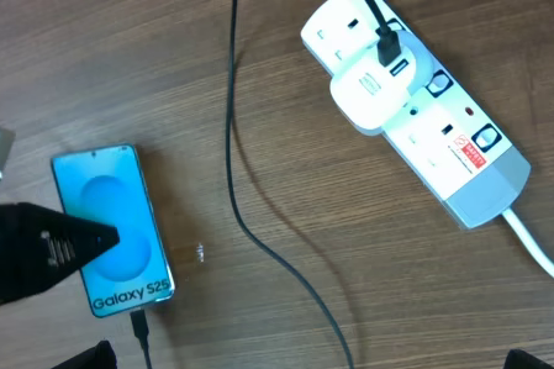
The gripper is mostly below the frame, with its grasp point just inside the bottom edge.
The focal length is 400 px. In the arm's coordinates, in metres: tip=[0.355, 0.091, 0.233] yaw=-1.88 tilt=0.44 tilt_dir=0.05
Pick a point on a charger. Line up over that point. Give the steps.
Charger: pixel (228, 124)
Where the gripper would land: (356, 257)
Offset right in the image ≈ -0.113 m
Offset up in the image ≈ 0.115 m
Image right, in the arm's axes = (cos(yaw), sin(yaw)) = (cos(-1.88), sin(-1.88)) = (-0.304, -0.953)
Image up, in the arm's axes = (-sin(yaw), cos(yaw)) = (0.953, -0.304)
Move = offset right × image right + offset up × image up = -0.113 × (-0.304, -0.953) + 0.115 × (0.953, -0.304) = (0.144, 0.073) m
Goal = tip + move = (0.355, 0.091) + (0.144, 0.073) = (0.499, 0.164) m
Length of the move = √(0.144² + 0.073²) = 0.161 m
Lined up before moving (within 0.02 m)? 0.161 ≥ 0.02, so no
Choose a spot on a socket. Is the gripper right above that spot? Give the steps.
Socket: pixel (436, 117)
Where the gripper would land: (356, 257)
Offset right in the image ≈ 0.059 m
Offset up in the image ≈ 0.108 m
Image right, in the arm's axes = (cos(yaw), sin(yaw)) = (cos(-1.88), sin(-1.88)) = (-0.304, -0.953)
Image up, in the arm's axes = (-sin(yaw), cos(yaw)) = (0.953, -0.304)
Move = offset right × image right + offset up × image up = 0.059 × (-0.304, -0.953) + 0.108 × (0.953, -0.304) = (0.085, -0.089) m
Goal = tip + move = (0.355, 0.091) + (0.085, -0.089) = (0.440, 0.002) m
Length of the move = √(0.085² + (-0.089)²) = 0.123 m
Lined up (within 0.02 m)? 0.123 ≥ 0.02, so no
